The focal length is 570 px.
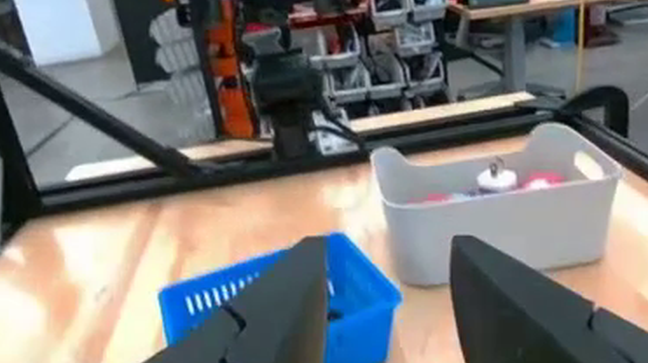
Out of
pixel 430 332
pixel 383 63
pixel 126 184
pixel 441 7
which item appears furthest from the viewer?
pixel 383 63

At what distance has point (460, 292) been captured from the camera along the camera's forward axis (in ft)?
0.318

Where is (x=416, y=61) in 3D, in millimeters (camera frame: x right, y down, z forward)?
(393, -508, 2359)

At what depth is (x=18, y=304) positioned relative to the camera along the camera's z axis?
1.825ft

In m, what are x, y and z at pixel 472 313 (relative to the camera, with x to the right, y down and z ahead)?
(0.024, 0.021, 0.091)

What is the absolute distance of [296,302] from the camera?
7.5cm

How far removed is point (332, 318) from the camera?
44.9 centimetres

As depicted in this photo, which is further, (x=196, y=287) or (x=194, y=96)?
(x=194, y=96)

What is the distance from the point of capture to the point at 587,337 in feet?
0.212

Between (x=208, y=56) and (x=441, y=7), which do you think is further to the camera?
(x=208, y=56)

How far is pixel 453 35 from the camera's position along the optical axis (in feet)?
7.842

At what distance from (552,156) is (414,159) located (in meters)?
0.209

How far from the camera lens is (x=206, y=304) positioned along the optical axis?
1.459 ft

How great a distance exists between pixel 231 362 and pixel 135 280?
543 mm

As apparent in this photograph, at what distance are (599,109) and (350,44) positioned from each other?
1668 millimetres

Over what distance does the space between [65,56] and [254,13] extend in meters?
5.647

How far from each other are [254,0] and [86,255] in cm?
33.6

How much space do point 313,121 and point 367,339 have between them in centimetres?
40.7

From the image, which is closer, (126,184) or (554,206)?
(554,206)

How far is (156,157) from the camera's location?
28.69 inches

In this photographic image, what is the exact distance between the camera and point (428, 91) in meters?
2.400

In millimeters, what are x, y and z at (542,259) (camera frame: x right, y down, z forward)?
(181, 64, 465)

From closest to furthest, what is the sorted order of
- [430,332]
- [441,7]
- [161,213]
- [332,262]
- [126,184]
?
[430,332] → [332,262] → [161,213] → [126,184] → [441,7]
